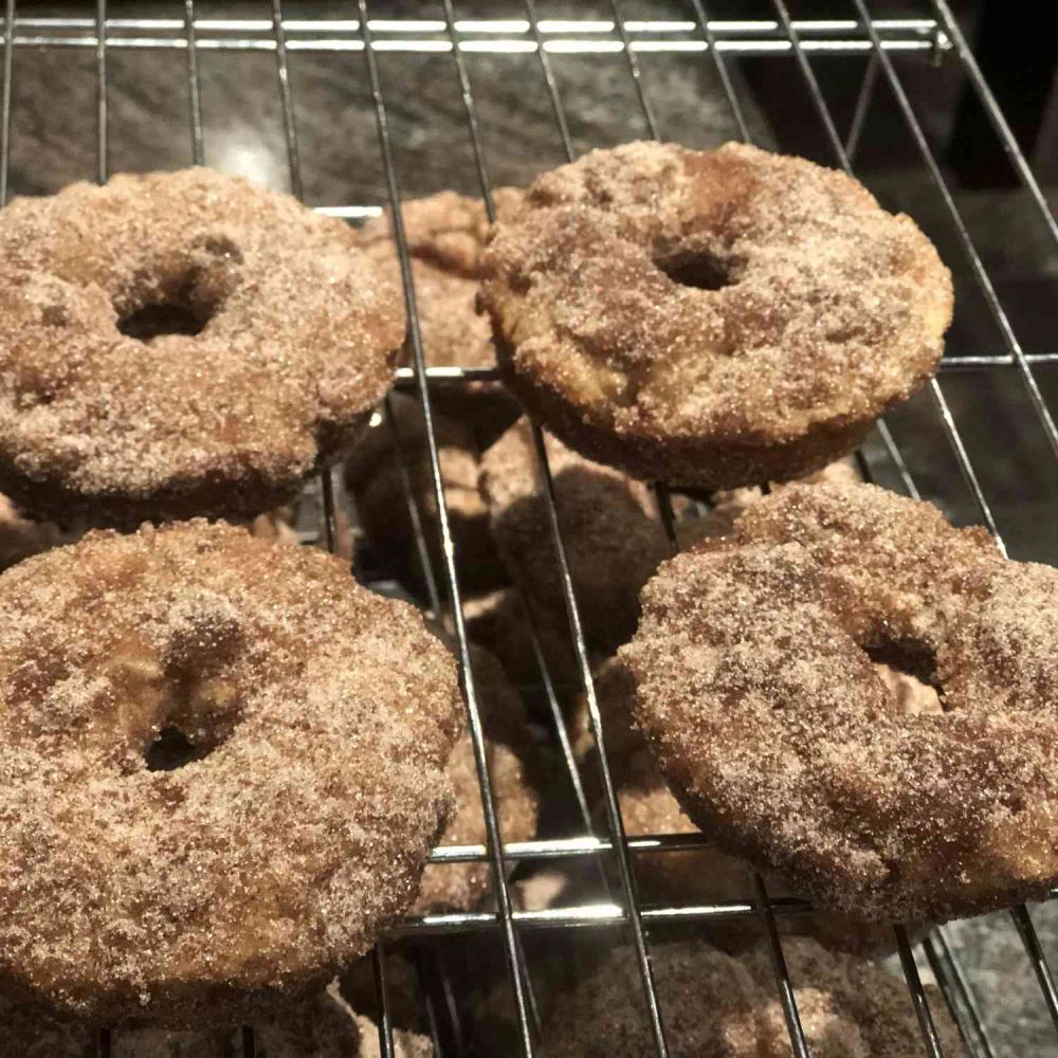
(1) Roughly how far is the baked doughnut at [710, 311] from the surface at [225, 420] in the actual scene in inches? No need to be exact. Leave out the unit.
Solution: 3
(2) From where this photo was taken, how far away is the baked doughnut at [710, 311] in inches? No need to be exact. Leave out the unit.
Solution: 13
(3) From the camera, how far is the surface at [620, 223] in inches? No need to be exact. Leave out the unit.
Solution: 13
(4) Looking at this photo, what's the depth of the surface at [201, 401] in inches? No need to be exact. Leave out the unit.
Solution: 12
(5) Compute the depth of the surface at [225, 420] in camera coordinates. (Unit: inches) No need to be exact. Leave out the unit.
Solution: 12
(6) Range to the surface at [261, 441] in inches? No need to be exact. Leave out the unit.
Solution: 12
